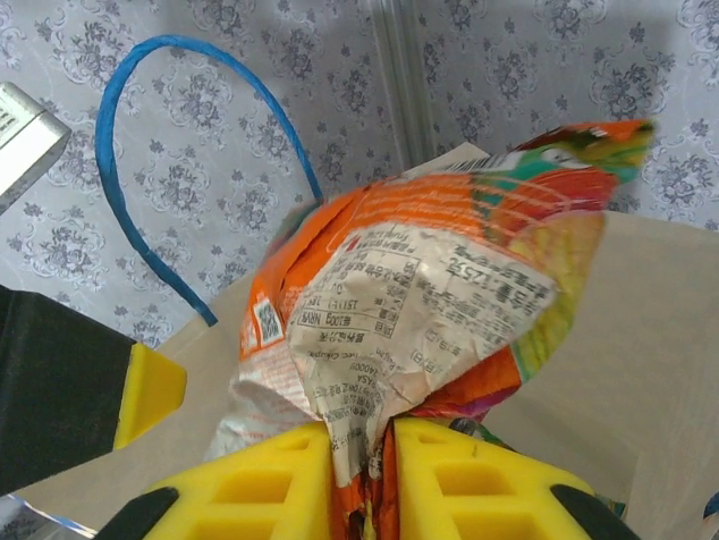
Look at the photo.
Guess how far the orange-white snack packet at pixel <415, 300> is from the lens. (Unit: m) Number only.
0.083
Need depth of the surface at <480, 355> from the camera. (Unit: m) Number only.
0.081
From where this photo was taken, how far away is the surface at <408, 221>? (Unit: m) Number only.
0.092
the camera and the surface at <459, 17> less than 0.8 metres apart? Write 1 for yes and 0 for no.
1
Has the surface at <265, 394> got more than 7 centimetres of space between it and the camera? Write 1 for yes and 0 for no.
1
